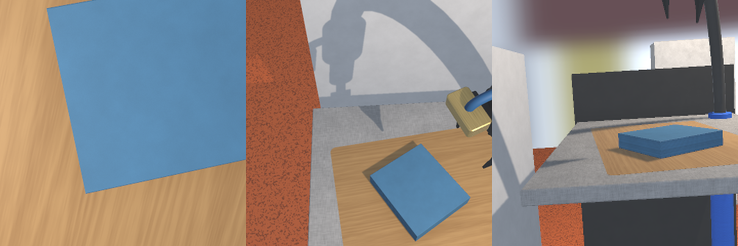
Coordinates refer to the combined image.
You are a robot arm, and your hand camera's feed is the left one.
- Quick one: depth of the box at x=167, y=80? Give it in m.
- It's roughly 0.404 meters from the lens.
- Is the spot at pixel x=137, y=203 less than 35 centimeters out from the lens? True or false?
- False.
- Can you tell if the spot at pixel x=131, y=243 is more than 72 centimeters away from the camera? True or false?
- False.
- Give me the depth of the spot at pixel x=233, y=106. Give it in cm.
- It's about 41.2 centimeters away.
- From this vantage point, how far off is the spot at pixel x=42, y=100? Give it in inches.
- Roughly 17.1 inches.
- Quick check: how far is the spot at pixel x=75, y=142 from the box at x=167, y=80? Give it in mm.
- The distance is about 101 millimeters.
